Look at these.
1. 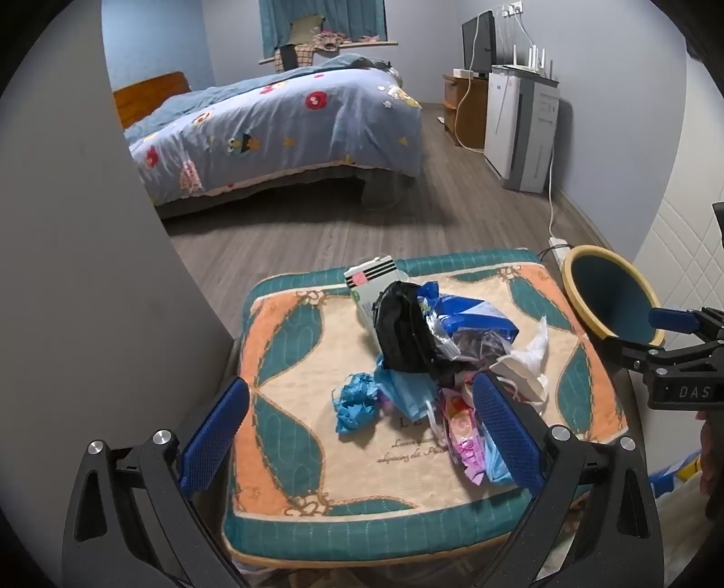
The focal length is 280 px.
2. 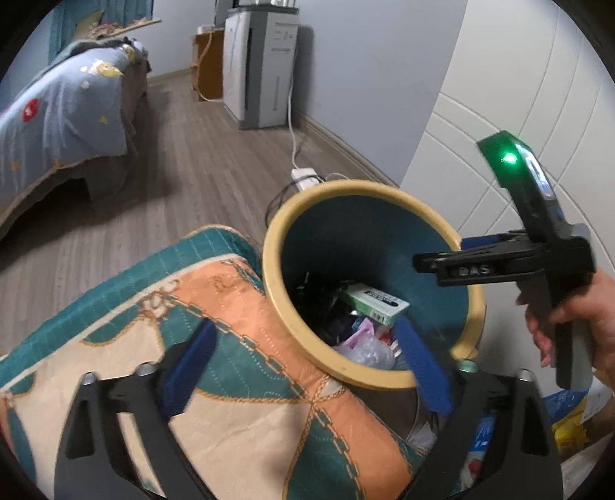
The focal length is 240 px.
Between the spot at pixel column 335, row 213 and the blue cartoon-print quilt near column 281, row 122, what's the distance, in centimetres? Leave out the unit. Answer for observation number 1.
41.9

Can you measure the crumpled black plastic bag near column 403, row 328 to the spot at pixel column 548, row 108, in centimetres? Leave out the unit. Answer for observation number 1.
127.0

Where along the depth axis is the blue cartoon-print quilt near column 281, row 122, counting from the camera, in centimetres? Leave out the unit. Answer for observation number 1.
82.5

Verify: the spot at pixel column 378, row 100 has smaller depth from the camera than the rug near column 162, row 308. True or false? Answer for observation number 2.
false

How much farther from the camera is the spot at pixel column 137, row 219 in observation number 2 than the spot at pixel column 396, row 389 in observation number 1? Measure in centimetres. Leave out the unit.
27.9

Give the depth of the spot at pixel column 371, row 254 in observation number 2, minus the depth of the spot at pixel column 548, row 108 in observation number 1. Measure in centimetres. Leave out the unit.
-41.1

